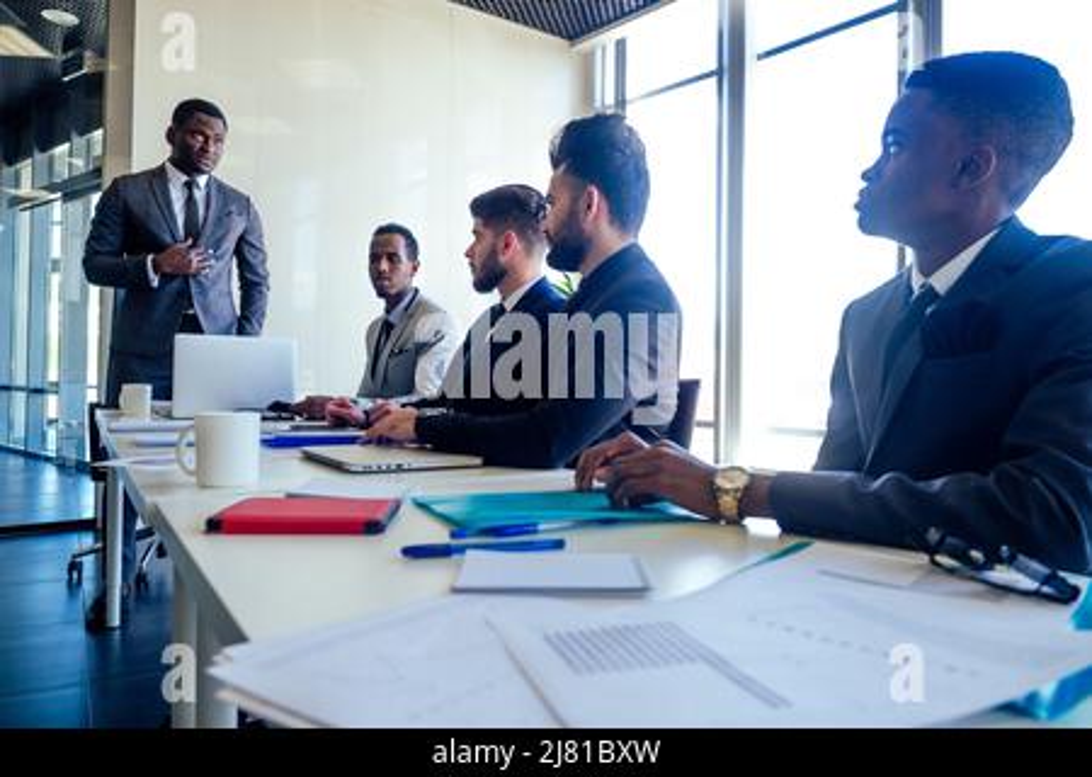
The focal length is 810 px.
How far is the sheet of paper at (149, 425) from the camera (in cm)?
190.4
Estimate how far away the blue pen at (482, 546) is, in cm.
82.5
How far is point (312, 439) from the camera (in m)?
1.742
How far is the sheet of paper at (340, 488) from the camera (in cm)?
110.7
